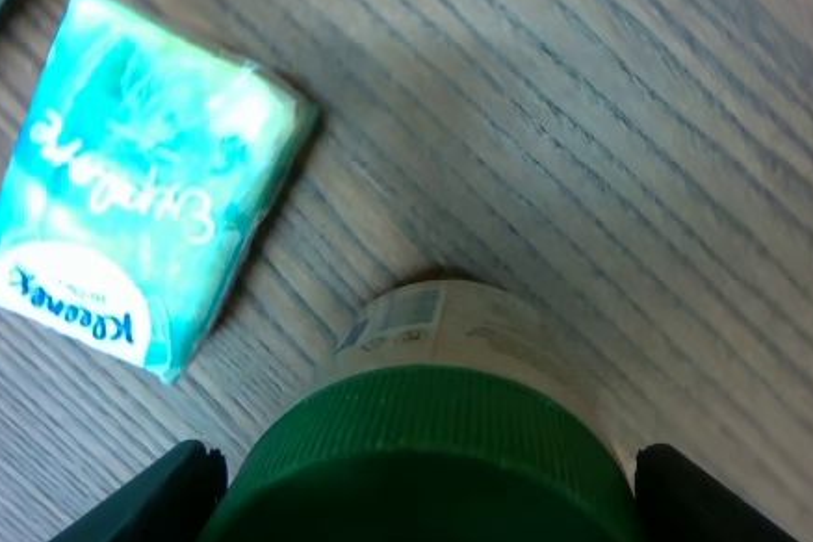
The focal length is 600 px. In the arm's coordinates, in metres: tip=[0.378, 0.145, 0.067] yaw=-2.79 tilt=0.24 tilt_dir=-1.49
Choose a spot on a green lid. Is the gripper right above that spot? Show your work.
Green lid: pixel (429, 481)
Where the gripper would land: (440, 476)
Error right in the image: about -0.003 m
Error up in the image: about 0.015 m
Image right, in the arm's axes = (cos(yaw), sin(yaw)) = (cos(-2.79), sin(-2.79)) = (-0.939, -0.344)
Image up, in the arm's axes = (-sin(yaw), cos(yaw)) = (0.344, -0.939)
Move = error right * image right + error up * image up = -0.003 * (-0.939, -0.344) + 0.015 * (0.344, -0.939) = (0.008, -0.013) m
Goal = tip + move = (0.378, 0.145) + (0.008, -0.013) = (0.386, 0.132) m
Distance to move = sqrt(0.008^2 + (-0.013)^2) = 0.015 m
Lined up (within 0.02 m)? 0.015 < 0.02, so yes
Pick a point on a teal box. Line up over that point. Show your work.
Teal box: pixel (164, 129)
Where the gripper would land: (440, 476)
Error right in the image: about -0.056 m
Error up in the image: about 0.054 m
Image right, in the arm's axes = (cos(yaw), sin(yaw)) = (cos(-2.79), sin(-2.79)) = (-0.939, -0.344)
Image up, in the arm's axes = (-sin(yaw), cos(yaw)) = (0.344, -0.939)
Move = error right * image right + error up * image up = -0.056 * (-0.939, -0.344) + 0.054 * (0.344, -0.939) = (0.071, -0.031) m
Goal = tip + move = (0.378, 0.145) + (0.071, -0.031) = (0.449, 0.114) m
Distance to move = sqrt(0.071^2 + (-0.031)^2) = 0.077 m
Lined up before the move (within 0.02 m)? 0.077 >= 0.02, so no
